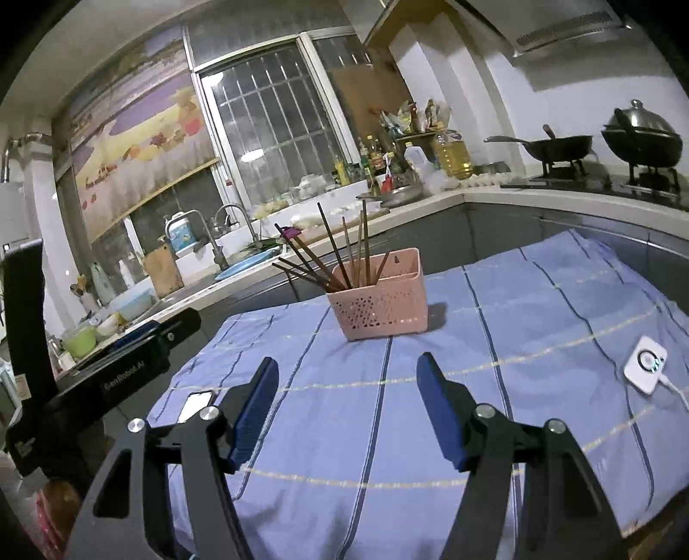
checking depth order, point (x=165, y=180) or point (x=258, y=281) nearer the camera?
Point (x=258, y=281)
Need depth of point (x=403, y=233) from the camera. Roughly is fine. Write numbers in words.
Ninety-three centimetres
If I'm looking through this camera, how far away is point (x=426, y=227)? Roughly is fine. Write numbers in words.
Ninety-four centimetres
Estimate how far point (x=402, y=132) lies from point (x=122, y=287) in the physical scene. Roughly is fine. Write numbers in words.
One hundred eighty-seven centimetres
Is the camera more than 90 centimetres away from point (x=122, y=287)? Write 1 for yes and 0 for no.
1
Distance from point (x=258, y=281) to point (x=397, y=339)? Roughly is fine. Write numbers in words.
Fifty-eight centimetres
please estimate depth for point (x=397, y=339)
Roughly is fine. Write numbers in words.
Forty-four centimetres
